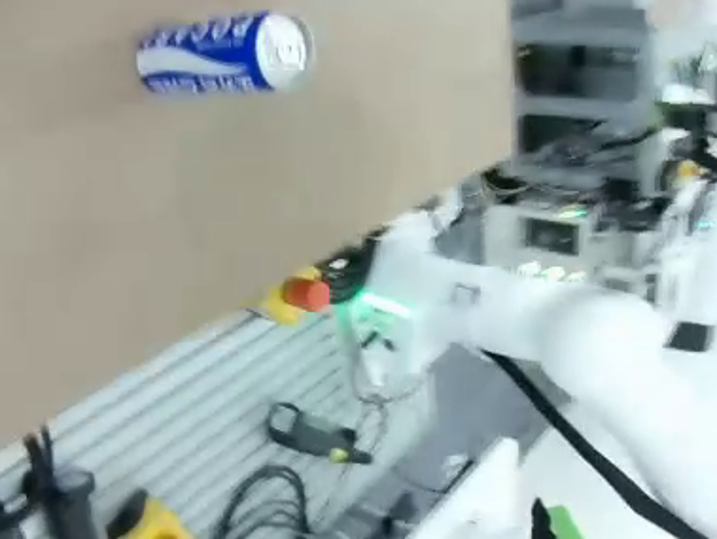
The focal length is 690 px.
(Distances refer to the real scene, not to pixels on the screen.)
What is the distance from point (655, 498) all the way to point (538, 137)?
211.8 centimetres

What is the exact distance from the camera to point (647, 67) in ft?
6.390

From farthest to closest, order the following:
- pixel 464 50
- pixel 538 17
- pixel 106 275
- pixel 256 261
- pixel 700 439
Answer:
pixel 538 17 > pixel 464 50 > pixel 700 439 > pixel 256 261 > pixel 106 275

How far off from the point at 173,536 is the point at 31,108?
0.478m

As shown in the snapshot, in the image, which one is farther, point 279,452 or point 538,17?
point 538,17

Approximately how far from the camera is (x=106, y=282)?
19.36 inches

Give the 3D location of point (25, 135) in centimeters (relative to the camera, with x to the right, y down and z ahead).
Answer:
(-21.8, -9.4, 41.5)

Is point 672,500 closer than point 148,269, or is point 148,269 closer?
point 148,269

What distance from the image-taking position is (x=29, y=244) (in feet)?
1.418

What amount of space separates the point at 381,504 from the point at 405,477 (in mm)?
67

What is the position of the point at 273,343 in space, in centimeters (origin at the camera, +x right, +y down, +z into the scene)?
(-10.4, 9.0, 83.7)

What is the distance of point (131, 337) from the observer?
0.519 m

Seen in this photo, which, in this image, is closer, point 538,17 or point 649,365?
point 649,365

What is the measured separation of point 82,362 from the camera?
1.592ft

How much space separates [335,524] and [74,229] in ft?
2.411

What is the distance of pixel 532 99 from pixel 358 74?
6.585 feet

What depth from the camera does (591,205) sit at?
2592 mm

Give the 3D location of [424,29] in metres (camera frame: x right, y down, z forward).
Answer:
(0.077, -0.271, 0.744)

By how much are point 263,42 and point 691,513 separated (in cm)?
66.9

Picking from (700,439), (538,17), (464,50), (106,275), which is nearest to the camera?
(106,275)

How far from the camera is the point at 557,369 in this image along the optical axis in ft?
2.495

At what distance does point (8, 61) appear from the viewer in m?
0.393

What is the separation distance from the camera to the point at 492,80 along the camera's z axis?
88.7 centimetres
